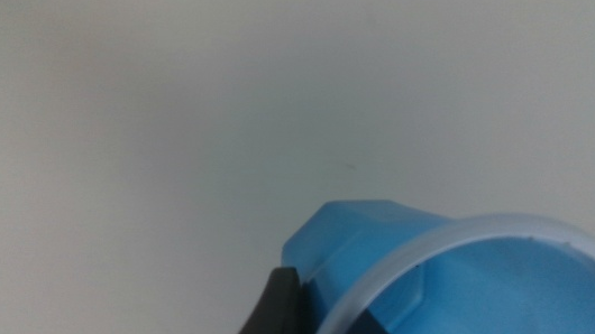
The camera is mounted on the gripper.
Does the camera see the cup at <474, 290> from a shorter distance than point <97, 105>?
yes
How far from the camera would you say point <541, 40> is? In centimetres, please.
24.5
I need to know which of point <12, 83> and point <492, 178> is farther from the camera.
point <492, 178>
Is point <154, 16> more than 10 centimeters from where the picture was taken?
yes
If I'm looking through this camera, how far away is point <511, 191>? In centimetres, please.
24.5
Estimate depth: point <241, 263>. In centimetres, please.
22.6
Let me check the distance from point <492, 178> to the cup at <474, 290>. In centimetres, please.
9.2
